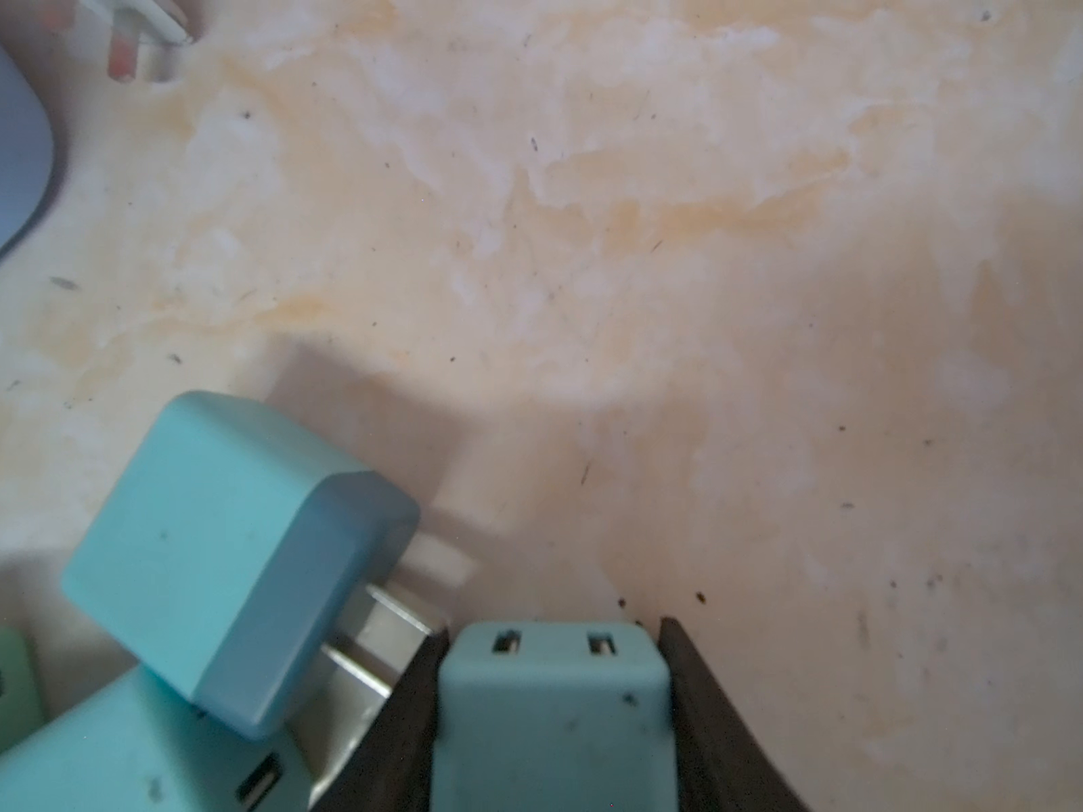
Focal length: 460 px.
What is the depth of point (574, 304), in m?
0.11
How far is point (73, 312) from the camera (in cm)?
10.8
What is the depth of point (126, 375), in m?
0.11
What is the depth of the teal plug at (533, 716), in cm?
7.3
